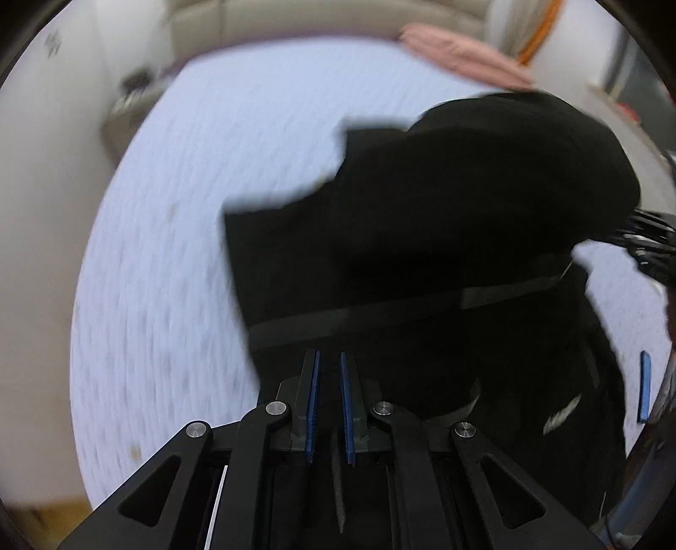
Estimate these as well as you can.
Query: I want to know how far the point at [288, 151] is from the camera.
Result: Roughly 363 mm
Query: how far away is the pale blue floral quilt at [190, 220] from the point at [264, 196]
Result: Roughly 103 mm
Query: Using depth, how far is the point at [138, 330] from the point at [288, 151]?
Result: Roughly 326 mm
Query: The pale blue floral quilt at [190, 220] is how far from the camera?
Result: Roughly 295 mm
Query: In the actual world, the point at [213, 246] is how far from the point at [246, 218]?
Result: Roughly 50 mm
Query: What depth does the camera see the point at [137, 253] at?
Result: Roughly 271 mm
